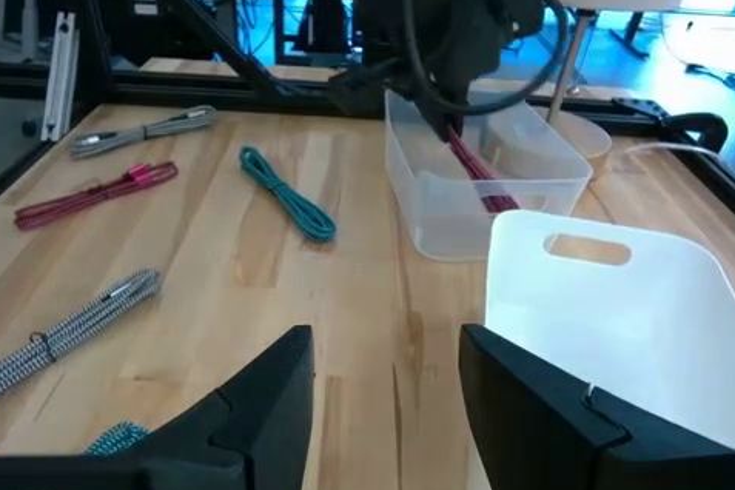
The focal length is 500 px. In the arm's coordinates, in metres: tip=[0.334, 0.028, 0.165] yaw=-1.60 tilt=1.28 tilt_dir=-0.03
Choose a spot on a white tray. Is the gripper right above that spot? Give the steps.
White tray: pixel (632, 339)
Going straight down, the gripper lands: below the image
Gap right in the image ≈ 0.192 m
Gap up in the image ≈ 0.180 m
Image right, in the arm's axes = (cos(yaw), sin(yaw)) = (cos(-1.60), sin(-1.60)) = (-0.029, -1.000)
Image up, in the arm's axes = (-sin(yaw), cos(yaw)) = (1.000, -0.029)
Move = gap right × image right + gap up × image up = 0.192 × (-0.029, -1.000) + 0.180 × (1.000, -0.029) = (0.174, -0.197) m
Goal = tip + move = (0.334, 0.028) + (0.174, -0.197) = (0.508, -0.169) m
Distance to move = √(0.174² + (-0.197)²) = 0.263 m
Lined up (within 0.02 m)? 0.263 ≥ 0.02, so no
